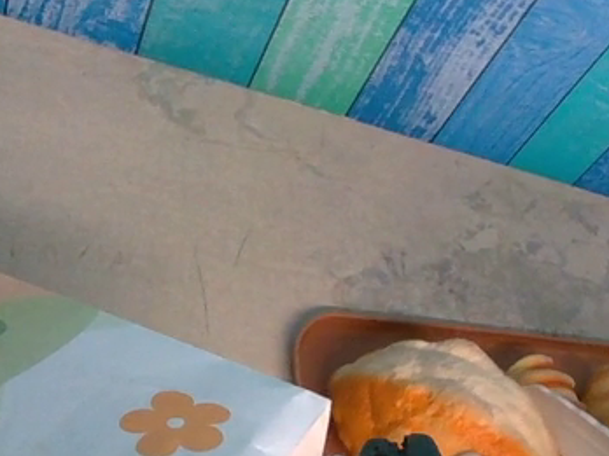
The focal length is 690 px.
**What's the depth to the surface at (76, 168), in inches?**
18.3 inches

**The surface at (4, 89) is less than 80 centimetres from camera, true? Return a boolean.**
true

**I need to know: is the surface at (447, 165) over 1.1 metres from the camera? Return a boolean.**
false

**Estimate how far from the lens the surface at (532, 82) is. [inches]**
24.5 inches

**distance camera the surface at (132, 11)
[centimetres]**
54.5 centimetres

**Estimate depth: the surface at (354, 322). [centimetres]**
46.6 centimetres

